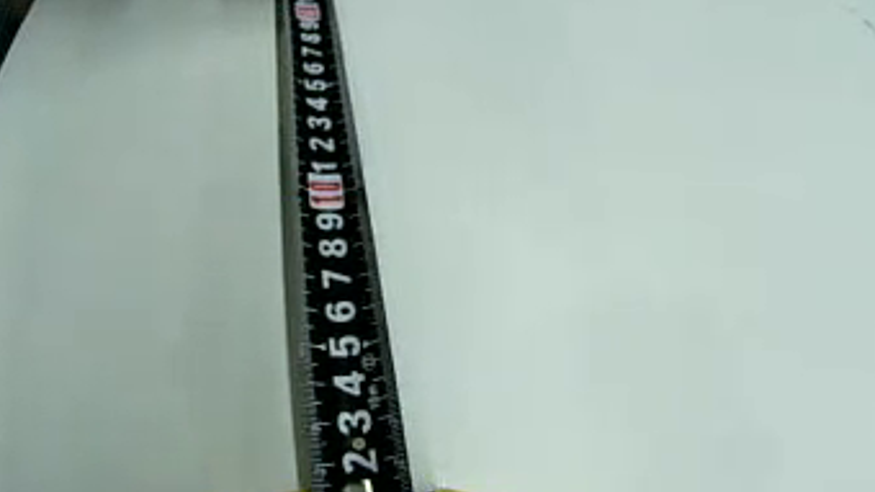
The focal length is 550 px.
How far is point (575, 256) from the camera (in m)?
0.16
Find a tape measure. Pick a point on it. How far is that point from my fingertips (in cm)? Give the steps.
Where the fingertips would meet: pixel (385, 469), depth ~ 12.5 cm
Tape measure: pixel (359, 482), depth ~ 11.2 cm
Ahead = object depth - fingertip depth = 11.2 - 12.5 = -1.3 cm
Right of the fingertips ~ -0.6 cm
Down from the fingertips ~ -0.4 cm
Straight-line distance = sqrt(ahead**2 + right**2 + down**2) = sqrt((-1.3)**2 + (-0.6)**2 + (-0.4)**2) = 1.5 cm
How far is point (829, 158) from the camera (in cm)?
18.0
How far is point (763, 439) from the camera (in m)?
0.12
